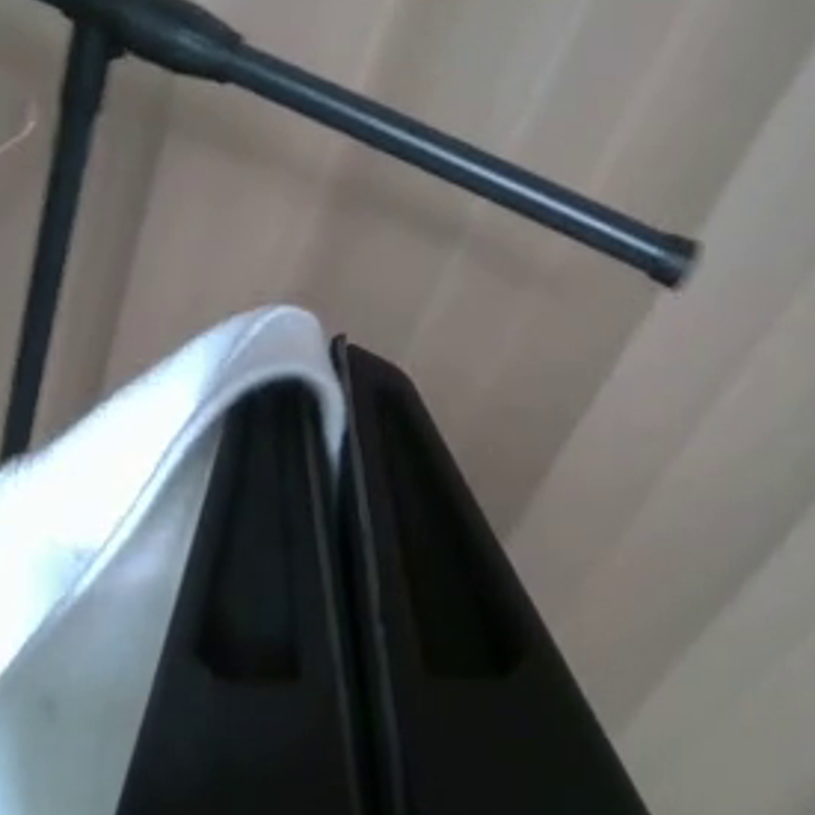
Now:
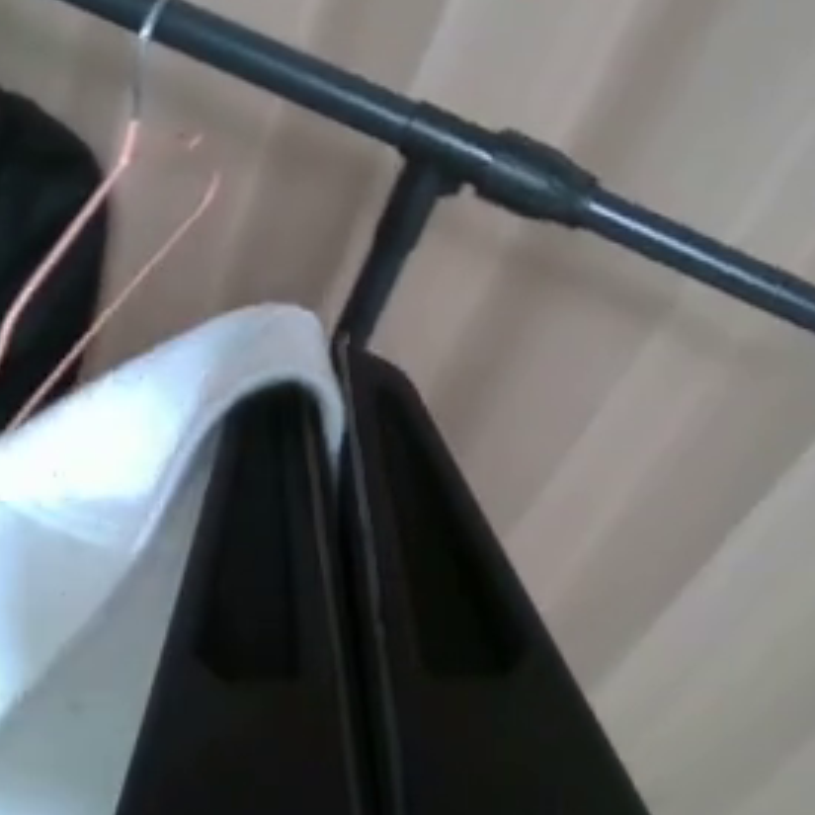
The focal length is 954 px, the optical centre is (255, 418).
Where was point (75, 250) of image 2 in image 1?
out of view
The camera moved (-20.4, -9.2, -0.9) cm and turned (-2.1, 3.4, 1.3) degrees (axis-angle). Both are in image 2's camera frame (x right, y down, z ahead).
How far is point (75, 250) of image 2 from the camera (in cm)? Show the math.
In image 1: out of view, so can't triangulate
Depth ~ 73.1 cm
